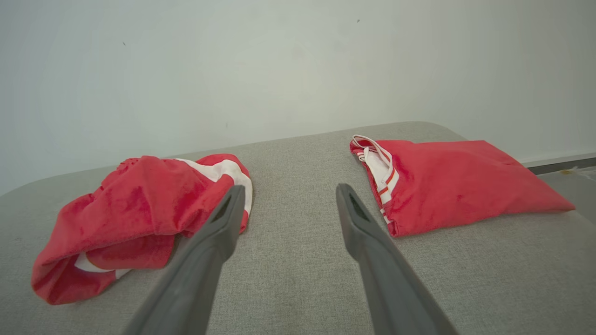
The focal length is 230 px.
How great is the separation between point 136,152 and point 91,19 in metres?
0.340

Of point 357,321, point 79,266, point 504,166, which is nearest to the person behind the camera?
point 357,321

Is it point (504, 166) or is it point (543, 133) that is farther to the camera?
point (543, 133)

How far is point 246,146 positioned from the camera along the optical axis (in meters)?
0.482

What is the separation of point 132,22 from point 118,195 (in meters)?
0.553

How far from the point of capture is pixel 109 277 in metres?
0.223

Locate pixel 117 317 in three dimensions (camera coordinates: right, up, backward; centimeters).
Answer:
(-16.8, -12.4, -20.4)

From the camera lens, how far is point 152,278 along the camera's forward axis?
231mm

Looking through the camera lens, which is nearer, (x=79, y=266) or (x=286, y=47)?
(x=79, y=266)

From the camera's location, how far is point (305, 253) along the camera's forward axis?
0.232 meters

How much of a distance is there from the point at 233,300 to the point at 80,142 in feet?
2.574

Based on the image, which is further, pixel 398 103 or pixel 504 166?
pixel 398 103

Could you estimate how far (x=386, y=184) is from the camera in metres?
0.246

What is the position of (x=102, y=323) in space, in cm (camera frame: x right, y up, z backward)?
(-18.1, -12.8, -20.1)

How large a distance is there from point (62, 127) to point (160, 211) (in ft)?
2.396

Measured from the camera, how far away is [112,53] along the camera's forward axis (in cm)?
55.0

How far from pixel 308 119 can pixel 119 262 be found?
549mm

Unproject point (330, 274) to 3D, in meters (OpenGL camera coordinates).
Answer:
(0.030, -0.084, -0.212)

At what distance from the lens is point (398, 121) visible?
66.2 centimetres

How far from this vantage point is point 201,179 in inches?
10.78

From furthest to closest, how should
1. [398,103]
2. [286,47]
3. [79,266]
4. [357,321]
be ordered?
[398,103] > [286,47] > [79,266] > [357,321]

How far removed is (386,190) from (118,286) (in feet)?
0.965

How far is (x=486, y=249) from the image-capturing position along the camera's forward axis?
0.695 feet
